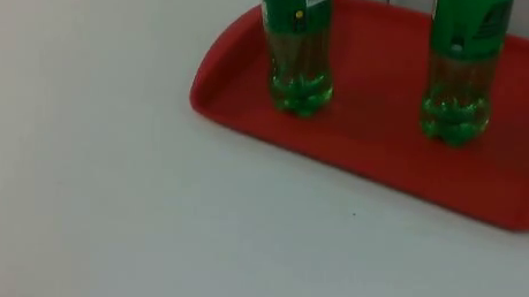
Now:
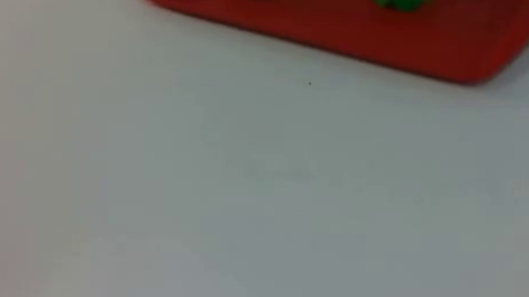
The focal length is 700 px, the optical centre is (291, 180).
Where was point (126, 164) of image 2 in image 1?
[164, 286]
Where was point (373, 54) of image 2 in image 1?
[420, 190]
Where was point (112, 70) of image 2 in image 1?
[159, 184]
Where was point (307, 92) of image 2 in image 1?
[350, 224]
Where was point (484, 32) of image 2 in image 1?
out of view
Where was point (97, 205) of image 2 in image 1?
out of view
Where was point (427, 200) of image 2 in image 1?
out of view
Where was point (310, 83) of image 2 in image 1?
[354, 214]
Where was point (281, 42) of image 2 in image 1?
[328, 167]
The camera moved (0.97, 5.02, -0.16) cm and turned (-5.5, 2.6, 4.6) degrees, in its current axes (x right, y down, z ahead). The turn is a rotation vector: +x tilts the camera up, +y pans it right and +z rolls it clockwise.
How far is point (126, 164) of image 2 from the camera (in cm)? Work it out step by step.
In image 1: (164, 286)
Lens distortion: small
Without the rotation = (164, 286) rotated by (5.5, -2.6, -4.6) degrees = (139, 230)
Parallax in y = 230 − 164 = 66 px
Pixels from centre = 230 − 180 = 50 px
Depth = (focal length × move down − pixels from centre × move ahead) ÷ parallax = (700 × 5.02 − 50 × (-0.16)) ÷ 66 = (3514 − (-8)) ÷ 66 = 3522 ÷ 66 = 53.4 cm
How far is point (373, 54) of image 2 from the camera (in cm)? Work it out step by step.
In image 1: (420, 190)
Lens distortion: small
Without the rotation = (420, 190) rotated by (5.5, -2.6, -4.6) degrees = (386, 114)
Parallax in y = 114 − 54 = 60 px
Pixels from centre = 114 − 180 = -66 px
Depth = (focal length × move down − pixels from centre × move ahead) ÷ parallax = (700 × 5.02 − (-66) × (-0.16)) ÷ 60 = (3514 − 10.56) ÷ 60 = 3503.44 ÷ 60 = 58.4 cm
